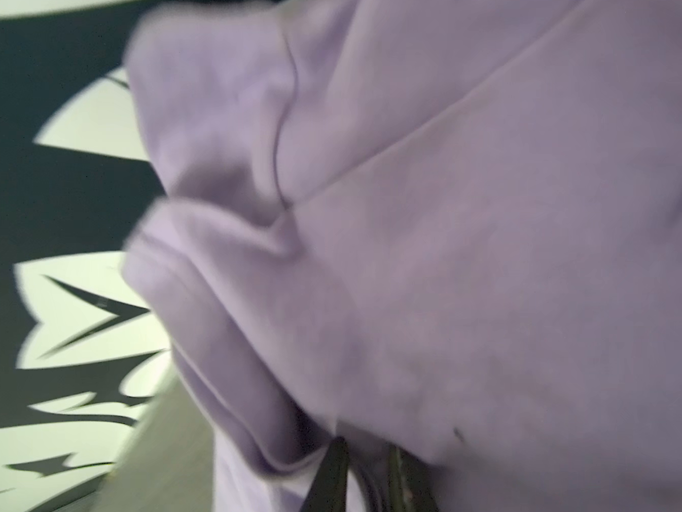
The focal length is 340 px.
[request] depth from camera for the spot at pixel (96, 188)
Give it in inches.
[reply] 5.3in
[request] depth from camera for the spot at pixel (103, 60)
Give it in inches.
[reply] 4.0in
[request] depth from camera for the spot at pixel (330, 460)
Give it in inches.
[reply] 3.2in
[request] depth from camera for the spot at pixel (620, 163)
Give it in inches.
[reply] 2.6in
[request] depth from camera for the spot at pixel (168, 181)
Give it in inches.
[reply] 5.0in
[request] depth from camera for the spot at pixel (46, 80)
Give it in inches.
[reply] 4.0in
